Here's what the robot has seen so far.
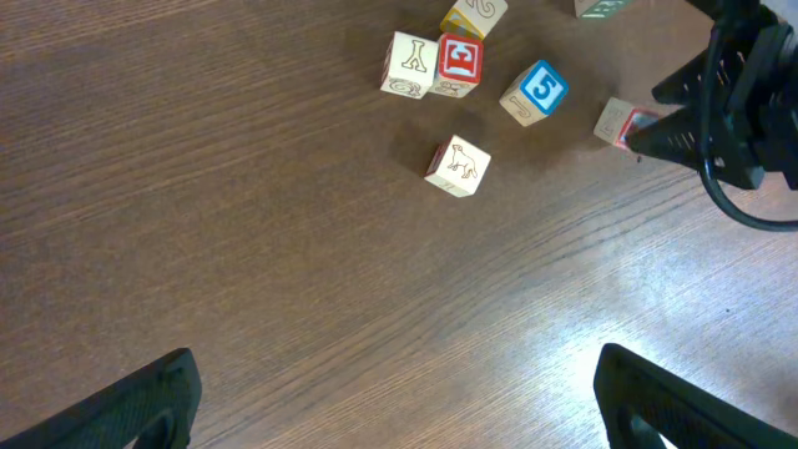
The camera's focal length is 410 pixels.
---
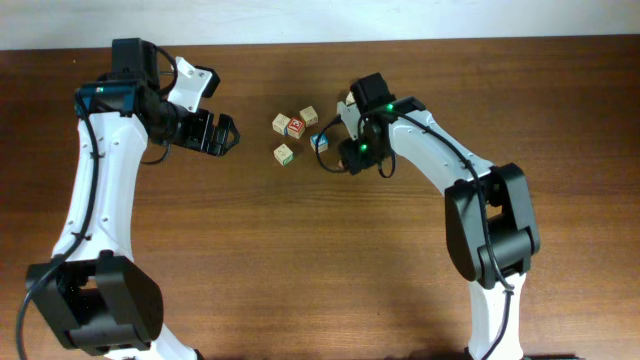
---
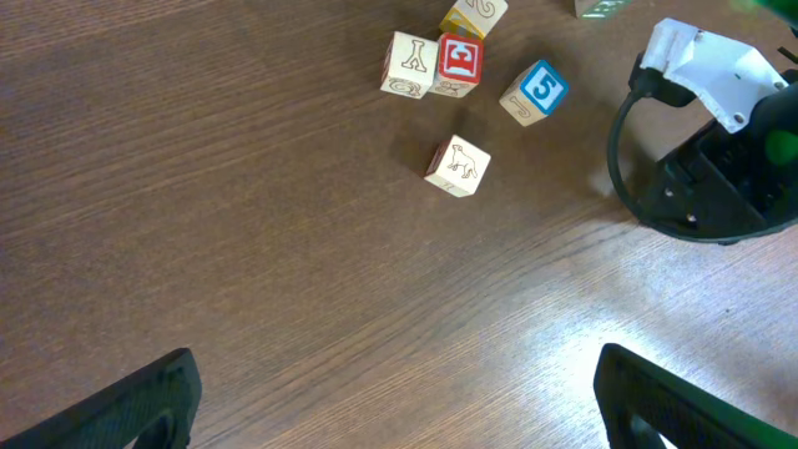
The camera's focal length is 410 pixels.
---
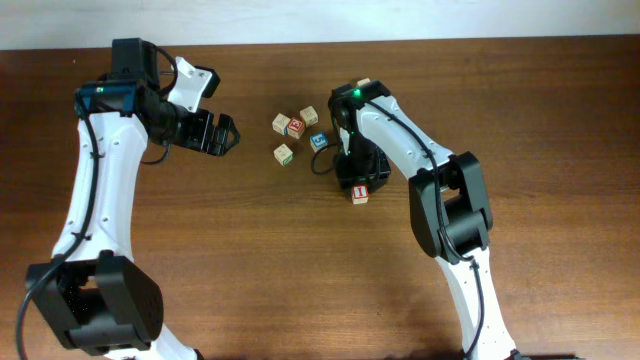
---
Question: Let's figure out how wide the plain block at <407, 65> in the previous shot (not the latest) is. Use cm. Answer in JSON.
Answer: {"estimate_cm": 3.3}

